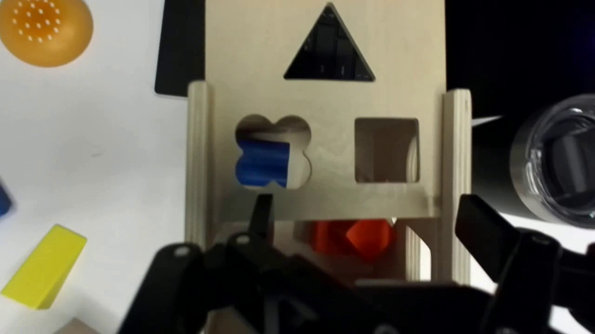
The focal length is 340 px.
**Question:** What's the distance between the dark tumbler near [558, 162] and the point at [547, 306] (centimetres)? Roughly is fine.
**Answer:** 16 centimetres.

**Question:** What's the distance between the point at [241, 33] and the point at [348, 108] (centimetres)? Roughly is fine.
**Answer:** 6 centimetres.

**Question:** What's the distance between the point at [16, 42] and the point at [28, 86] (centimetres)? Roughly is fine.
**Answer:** 3 centimetres.

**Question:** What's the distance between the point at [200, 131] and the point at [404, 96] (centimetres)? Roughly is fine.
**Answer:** 10 centimetres.

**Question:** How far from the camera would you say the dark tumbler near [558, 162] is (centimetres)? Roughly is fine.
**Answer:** 20 centimetres.

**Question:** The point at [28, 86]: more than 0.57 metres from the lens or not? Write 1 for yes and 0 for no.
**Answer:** 0

